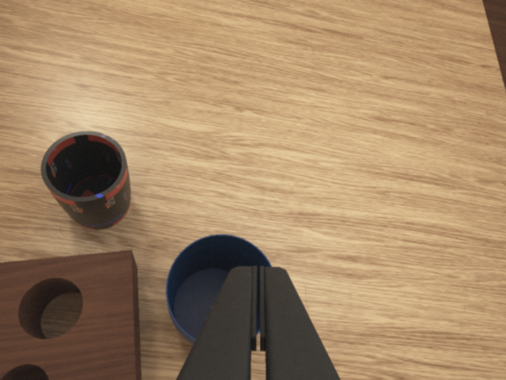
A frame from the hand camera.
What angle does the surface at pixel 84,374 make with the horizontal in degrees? 0 deg
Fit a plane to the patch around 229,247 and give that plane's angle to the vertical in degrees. 2 deg
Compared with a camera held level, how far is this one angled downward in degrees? 62 deg
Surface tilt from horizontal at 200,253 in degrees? 87 deg
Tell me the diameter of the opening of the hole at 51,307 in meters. 0.05 meters
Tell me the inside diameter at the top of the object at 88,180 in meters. 0.07 meters
